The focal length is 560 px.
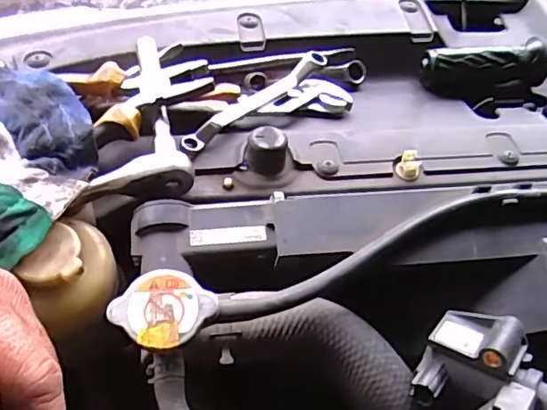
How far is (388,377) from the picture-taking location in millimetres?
337

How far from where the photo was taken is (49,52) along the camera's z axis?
458 mm

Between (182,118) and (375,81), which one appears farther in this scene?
(375,81)

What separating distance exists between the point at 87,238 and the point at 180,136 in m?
0.108

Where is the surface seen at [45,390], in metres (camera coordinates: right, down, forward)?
(-0.080, 0.065, 0.195)

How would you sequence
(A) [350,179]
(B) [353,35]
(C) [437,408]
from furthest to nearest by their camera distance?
(B) [353,35] > (A) [350,179] > (C) [437,408]

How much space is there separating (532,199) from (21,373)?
1.071 feet

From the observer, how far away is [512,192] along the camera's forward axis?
1.233 feet

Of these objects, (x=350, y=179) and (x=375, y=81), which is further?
(x=375, y=81)

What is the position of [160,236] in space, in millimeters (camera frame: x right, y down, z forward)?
(-73, 21, 361)

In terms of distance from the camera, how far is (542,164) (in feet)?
1.447

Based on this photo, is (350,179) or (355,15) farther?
(355,15)

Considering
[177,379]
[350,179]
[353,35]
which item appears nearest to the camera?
[177,379]

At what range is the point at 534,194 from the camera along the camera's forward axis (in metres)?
0.378

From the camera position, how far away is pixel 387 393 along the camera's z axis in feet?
1.095

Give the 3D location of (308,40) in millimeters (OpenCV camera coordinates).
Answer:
(31, -148, 503)

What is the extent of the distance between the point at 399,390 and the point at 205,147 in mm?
218

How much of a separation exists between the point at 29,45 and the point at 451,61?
0.365 m

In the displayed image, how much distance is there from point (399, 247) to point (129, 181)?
0.594 ft

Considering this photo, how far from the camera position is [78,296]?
0.340 m

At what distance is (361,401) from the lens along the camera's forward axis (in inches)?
13.27

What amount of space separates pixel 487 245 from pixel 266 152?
0.537ft

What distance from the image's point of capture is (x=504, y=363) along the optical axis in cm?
31.1
